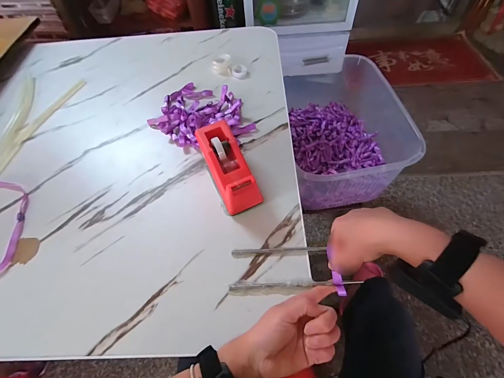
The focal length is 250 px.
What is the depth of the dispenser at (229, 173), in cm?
41.9
